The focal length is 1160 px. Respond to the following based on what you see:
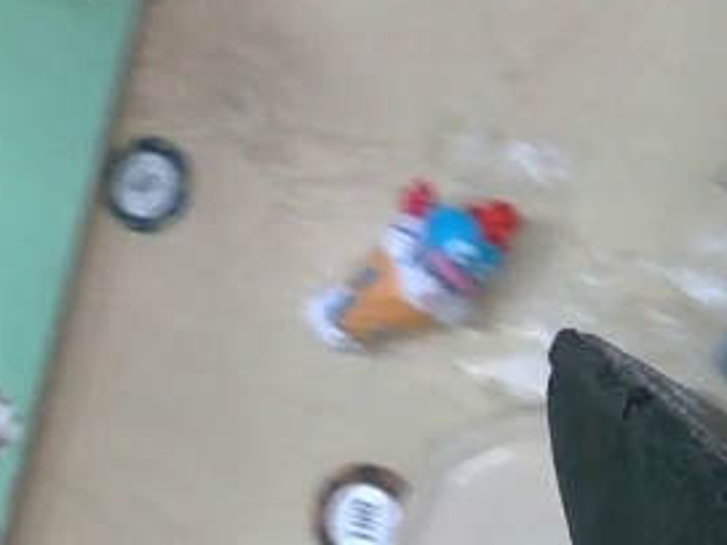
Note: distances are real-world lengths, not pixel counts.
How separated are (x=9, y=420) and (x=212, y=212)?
0.12 m

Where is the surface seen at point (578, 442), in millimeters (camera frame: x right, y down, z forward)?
(26, 21, 145)

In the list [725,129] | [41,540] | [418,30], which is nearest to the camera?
[725,129]

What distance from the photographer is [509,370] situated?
1.352ft

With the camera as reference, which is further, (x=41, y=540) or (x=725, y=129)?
(x=41, y=540)

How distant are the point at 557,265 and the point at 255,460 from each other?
13.5 cm

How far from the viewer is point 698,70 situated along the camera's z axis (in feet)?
1.31

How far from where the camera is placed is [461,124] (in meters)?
0.43

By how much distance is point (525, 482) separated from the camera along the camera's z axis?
26.9 cm

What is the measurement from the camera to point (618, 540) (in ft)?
0.43

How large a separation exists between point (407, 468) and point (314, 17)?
17.6 cm

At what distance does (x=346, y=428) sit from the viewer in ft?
1.41

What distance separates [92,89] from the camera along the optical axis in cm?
48.2

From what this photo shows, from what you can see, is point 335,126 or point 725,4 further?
point 335,126

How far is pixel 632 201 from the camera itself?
0.40 meters

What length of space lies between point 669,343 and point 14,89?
0.957 feet

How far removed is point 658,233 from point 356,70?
0.13m

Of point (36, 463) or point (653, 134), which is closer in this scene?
point (653, 134)

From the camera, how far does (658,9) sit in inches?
15.99

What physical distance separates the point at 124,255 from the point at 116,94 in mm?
67

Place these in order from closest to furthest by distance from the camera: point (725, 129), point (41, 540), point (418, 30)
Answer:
point (725, 129) < point (418, 30) < point (41, 540)

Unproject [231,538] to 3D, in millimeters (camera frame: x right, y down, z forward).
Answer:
(-51, 101, 443)

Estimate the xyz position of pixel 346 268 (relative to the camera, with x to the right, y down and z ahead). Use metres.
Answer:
(-0.007, -0.002, 0.438)
